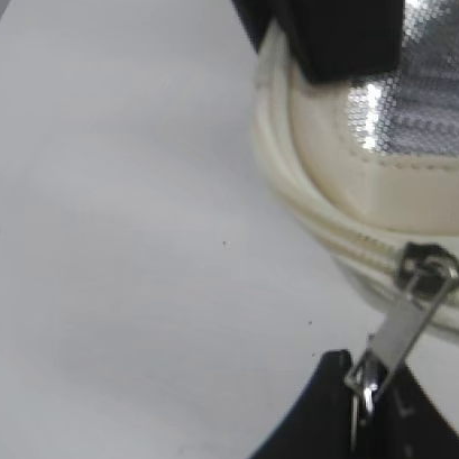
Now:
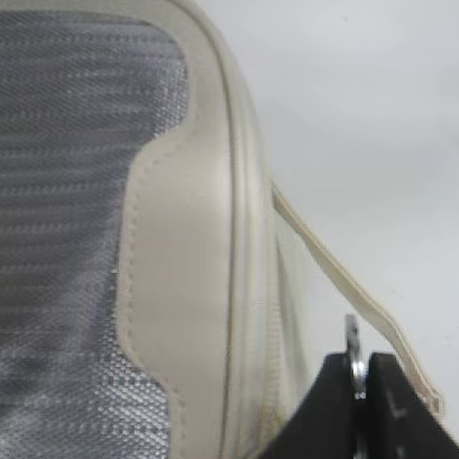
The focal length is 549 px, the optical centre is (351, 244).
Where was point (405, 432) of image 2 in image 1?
on the gripper
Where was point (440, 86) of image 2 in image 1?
out of view
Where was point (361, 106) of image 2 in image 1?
out of view
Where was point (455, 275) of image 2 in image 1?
out of view
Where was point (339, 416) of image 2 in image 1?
on the gripper
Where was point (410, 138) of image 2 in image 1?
out of view
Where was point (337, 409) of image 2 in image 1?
on the gripper
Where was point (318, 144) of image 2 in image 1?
out of view
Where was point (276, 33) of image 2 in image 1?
out of view
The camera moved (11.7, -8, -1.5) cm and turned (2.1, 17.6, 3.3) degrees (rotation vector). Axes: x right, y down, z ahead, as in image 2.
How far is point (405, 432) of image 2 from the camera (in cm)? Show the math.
In image 1: it moves with the camera, so can't triangulate
Estimated depth ≈ 8.4 cm
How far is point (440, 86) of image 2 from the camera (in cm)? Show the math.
In image 1: out of view, so can't triangulate
Estimated depth ≈ 31.9 cm
